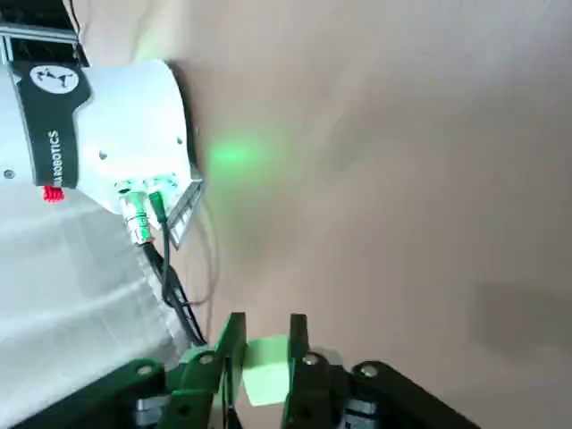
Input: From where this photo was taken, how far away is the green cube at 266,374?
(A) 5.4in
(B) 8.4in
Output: A
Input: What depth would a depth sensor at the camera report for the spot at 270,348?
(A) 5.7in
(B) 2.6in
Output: A
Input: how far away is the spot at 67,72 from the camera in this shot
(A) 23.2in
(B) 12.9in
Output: B
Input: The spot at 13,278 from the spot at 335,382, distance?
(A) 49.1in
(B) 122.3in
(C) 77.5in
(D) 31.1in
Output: D
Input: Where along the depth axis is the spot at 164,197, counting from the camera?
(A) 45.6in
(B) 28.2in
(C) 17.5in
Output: C
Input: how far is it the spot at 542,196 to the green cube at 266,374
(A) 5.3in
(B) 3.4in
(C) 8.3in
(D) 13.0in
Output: A
